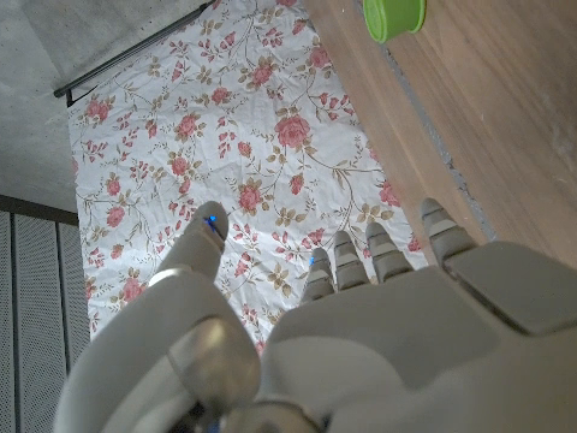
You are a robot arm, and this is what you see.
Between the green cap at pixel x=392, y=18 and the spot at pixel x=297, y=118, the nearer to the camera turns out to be the green cap at pixel x=392, y=18.
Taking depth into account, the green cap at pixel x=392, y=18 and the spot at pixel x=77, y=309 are 67.4 in apart.
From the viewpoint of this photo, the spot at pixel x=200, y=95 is 29.4 in away.
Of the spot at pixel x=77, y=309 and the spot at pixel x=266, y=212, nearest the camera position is the spot at pixel x=266, y=212.
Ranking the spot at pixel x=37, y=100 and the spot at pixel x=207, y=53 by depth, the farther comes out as the spot at pixel x=37, y=100.
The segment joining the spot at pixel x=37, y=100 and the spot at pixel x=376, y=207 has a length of 45.8 in.
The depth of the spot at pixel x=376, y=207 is 21.2 in.
